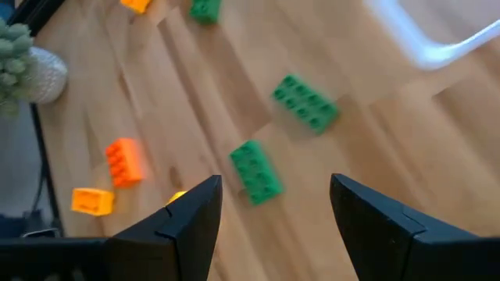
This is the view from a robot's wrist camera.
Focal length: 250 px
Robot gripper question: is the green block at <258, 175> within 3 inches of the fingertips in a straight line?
No
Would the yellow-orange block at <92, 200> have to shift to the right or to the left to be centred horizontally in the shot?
Right
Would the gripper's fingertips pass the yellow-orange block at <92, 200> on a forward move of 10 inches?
Yes
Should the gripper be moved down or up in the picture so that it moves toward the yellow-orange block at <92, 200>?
Down
